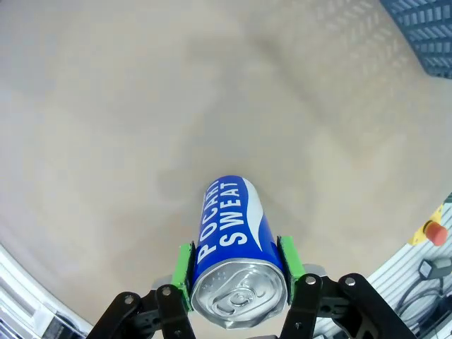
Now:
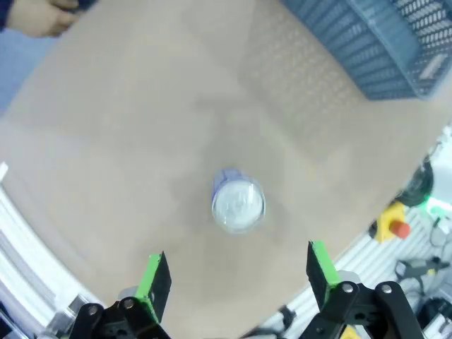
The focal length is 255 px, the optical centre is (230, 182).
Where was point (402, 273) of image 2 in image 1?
[426, 274]
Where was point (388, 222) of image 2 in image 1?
[425, 224]
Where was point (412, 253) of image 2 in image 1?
[438, 251]
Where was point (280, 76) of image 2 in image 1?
[311, 28]
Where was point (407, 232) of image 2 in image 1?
[445, 238]
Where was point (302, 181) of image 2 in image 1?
[336, 186]
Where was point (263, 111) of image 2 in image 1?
[284, 81]
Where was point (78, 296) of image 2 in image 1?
[56, 317]
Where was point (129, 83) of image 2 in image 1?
[79, 46]
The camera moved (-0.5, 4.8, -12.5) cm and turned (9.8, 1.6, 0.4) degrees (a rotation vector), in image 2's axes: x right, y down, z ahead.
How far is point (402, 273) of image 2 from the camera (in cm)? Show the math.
In image 1: (426, 274)
Lens distortion: too large to triangulate
Depth: about 54.3 cm
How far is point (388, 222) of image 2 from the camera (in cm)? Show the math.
In image 1: (425, 224)
Lens distortion: too large to triangulate
Depth: about 48.7 cm
